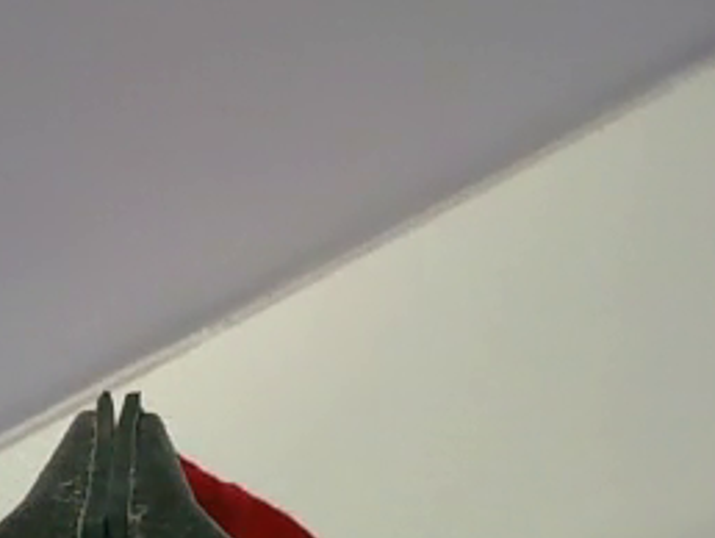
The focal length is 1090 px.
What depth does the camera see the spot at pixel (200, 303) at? Looks like 899 mm.
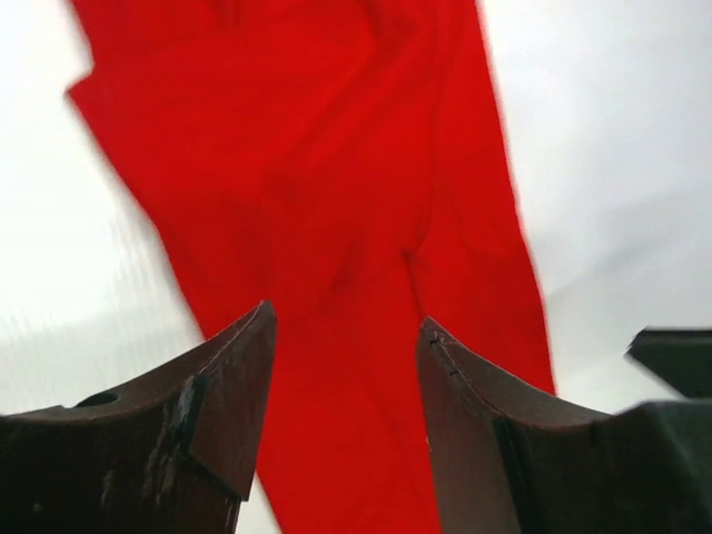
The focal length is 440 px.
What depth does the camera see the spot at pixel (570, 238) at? Looks like 382 mm.
